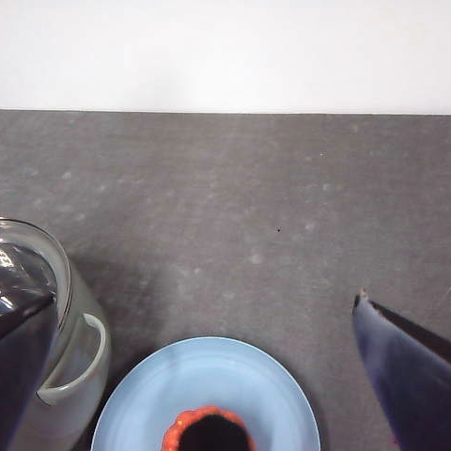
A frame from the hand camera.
To grasp the plate @ column 180, row 375, the jaws have to slide left.
In the gripper frame, the vertical correction needed to align with the plate @ column 180, row 375 is 23 centimeters down.
The along-axis distance from the fingertips to the plate @ column 180, row 375 works out to 23 centimeters.
